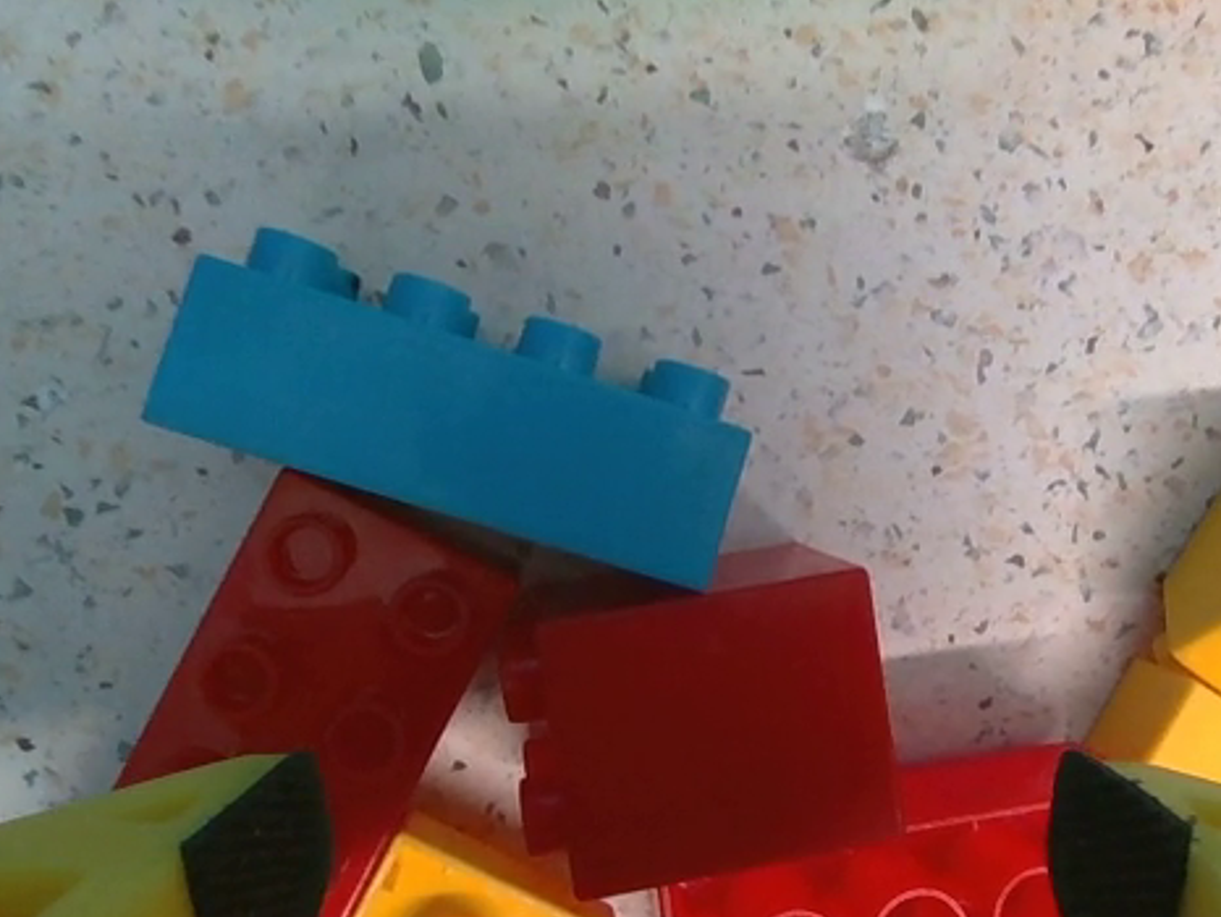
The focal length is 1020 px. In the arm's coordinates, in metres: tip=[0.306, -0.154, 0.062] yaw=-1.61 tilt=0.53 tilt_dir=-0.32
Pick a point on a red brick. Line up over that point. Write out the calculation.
Red brick: pixel (719, 716)
Spot straight below the gripper: (662, 751)
Offset right in the picture ~ 0.006 m
Offset up in the picture ~ 0.003 m
Picture right, in the arm's axes = (cos(yaw), sin(yaw)) = (cos(-1.61), sin(-1.61)) = (-0.039, -0.999)
Picture up, in the arm's axes = (-sin(yaw), cos(yaw)) = (0.999, -0.039)
Move = offset right * picture right + offset up * picture up = 0.006 * (-0.039, -0.999) + 0.003 * (0.999, -0.039) = (0.003, -0.006) m
New position = tip + move = (0.306, -0.154) + (0.003, -0.006) = (0.309, -0.160) m
Distance to move = sqrt(0.003**2 + (-0.006)**2) = 0.007 m
Lined up before moving (within 0.02 m)? 0.007 < 0.02, so yes
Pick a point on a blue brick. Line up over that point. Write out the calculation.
Blue brick: pixel (444, 404)
Spot straight below the gripper: (662, 751)
Offset right in the picture ~ -0.025 m
Offset up in the picture ~ 0.038 m
Picture right, in the arm's axes = (cos(yaw), sin(yaw)) = (cos(-1.61), sin(-1.61)) = (-0.039, -0.999)
Picture up, in the arm's axes = (-sin(yaw), cos(yaw)) = (0.999, -0.039)
Move = offset right * picture right + offset up * picture up = -0.025 * (-0.039, -0.999) + 0.038 * (0.999, -0.039) = (0.039, 0.023) m
New position = tip + move = (0.306, -0.154) + (0.039, 0.023) = (0.345, -0.131) m
Distance to move = sqrt(0.039**2 + 0.023**2) = 0.045 m
Lined up before moving (within 0.02 m)? 0.045 >= 0.02, so no
